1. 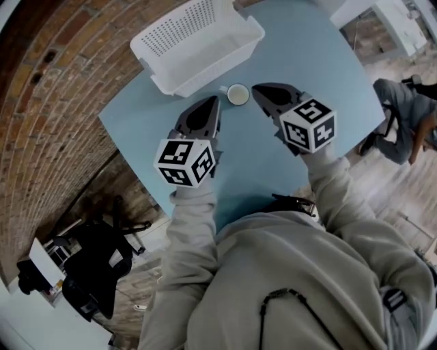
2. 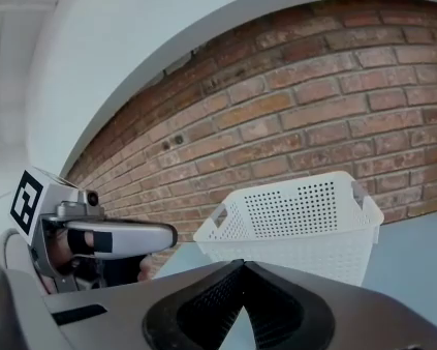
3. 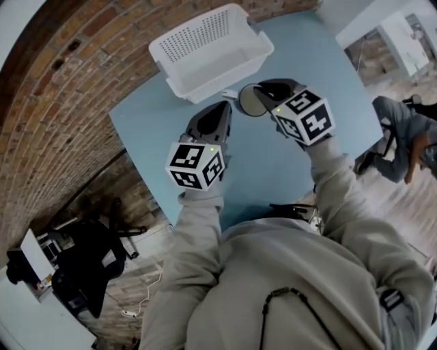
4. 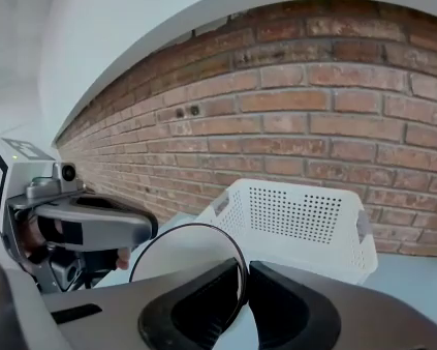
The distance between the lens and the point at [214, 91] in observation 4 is 441 mm.
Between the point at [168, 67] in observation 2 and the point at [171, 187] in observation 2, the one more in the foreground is the point at [168, 67] in observation 2.
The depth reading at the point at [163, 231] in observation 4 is 649 mm.
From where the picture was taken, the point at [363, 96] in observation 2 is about 275 mm away.
